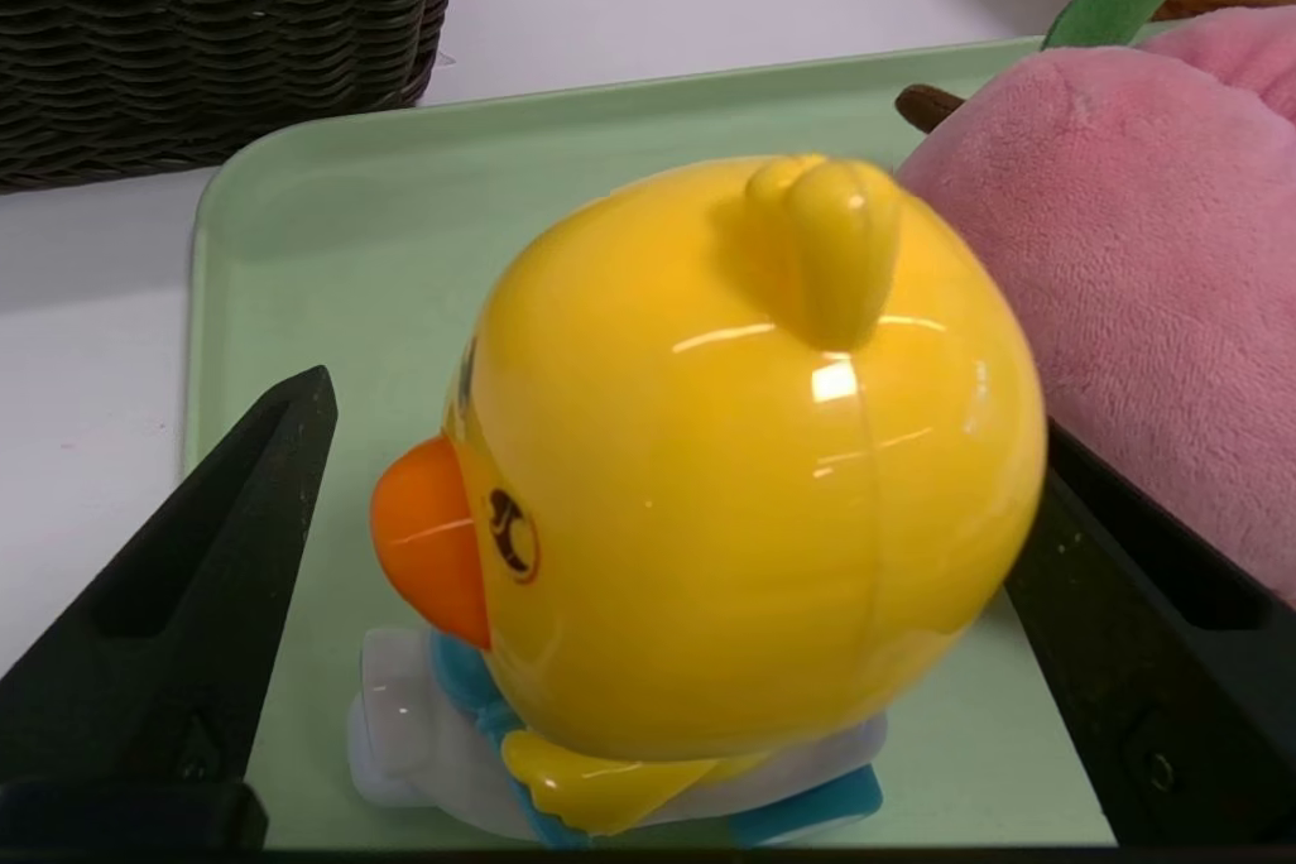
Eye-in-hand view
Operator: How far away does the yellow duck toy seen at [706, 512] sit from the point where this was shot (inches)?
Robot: 2.4 inches
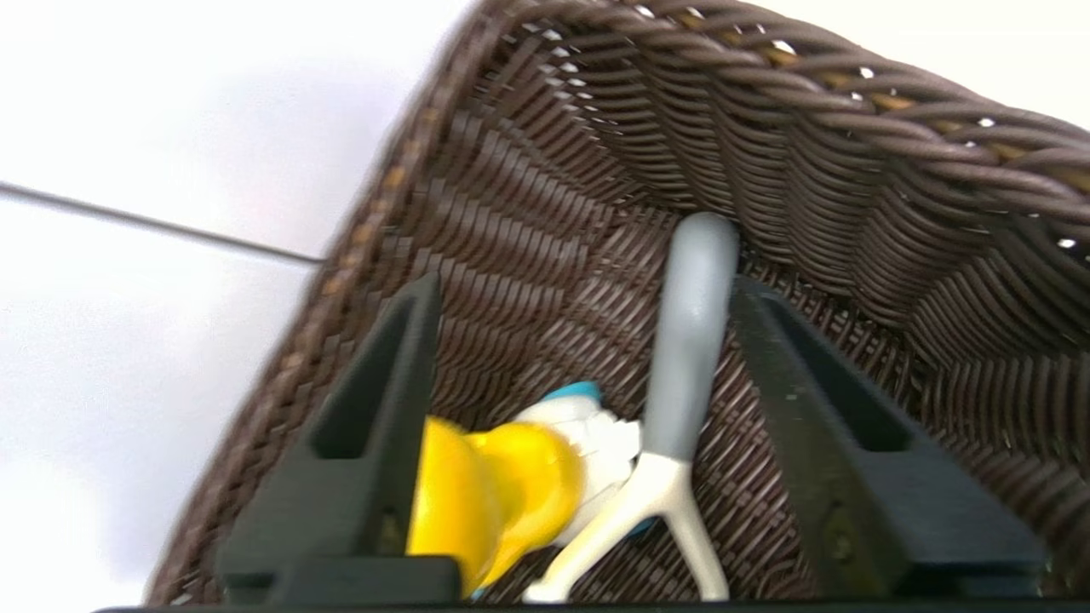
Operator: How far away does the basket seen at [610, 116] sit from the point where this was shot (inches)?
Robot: 6.8 inches
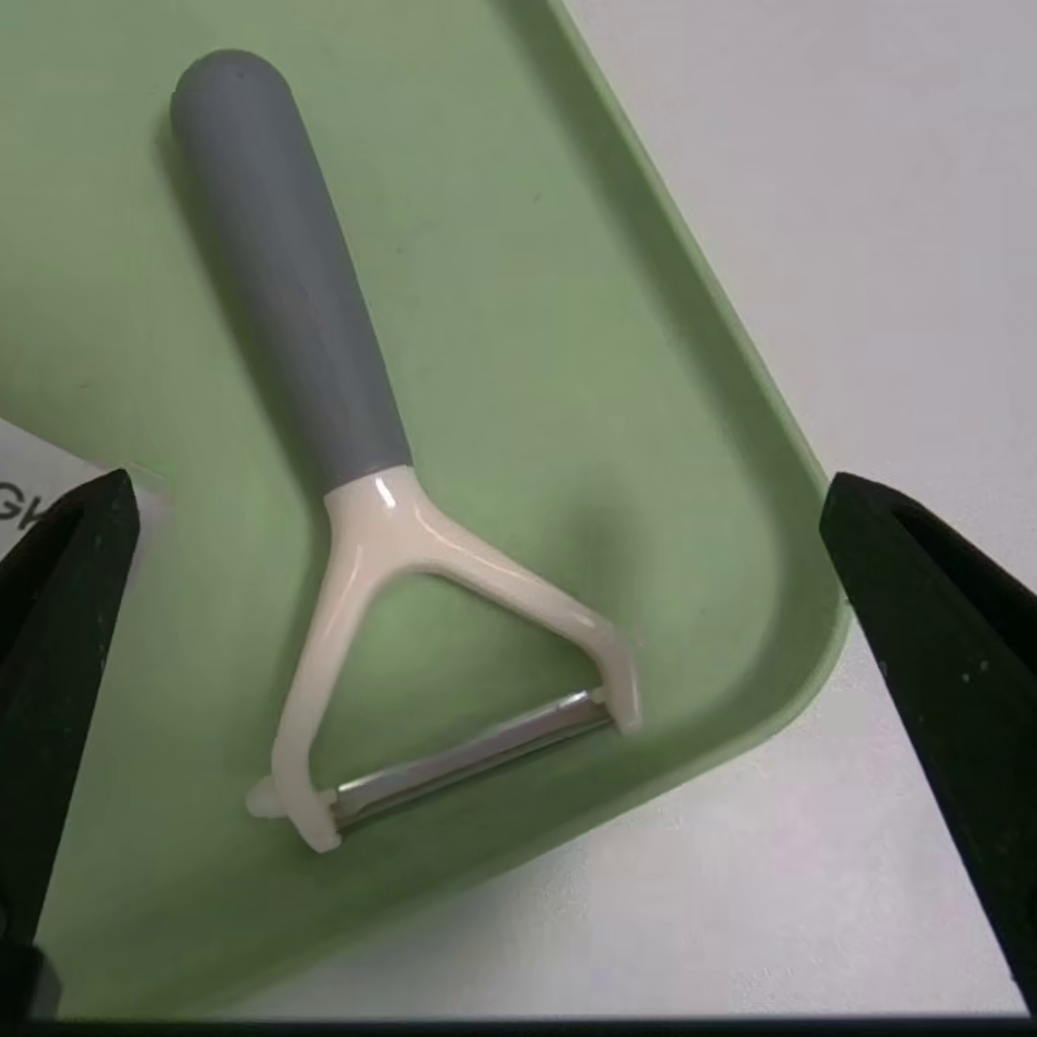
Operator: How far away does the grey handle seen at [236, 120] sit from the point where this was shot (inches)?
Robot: 6.5 inches
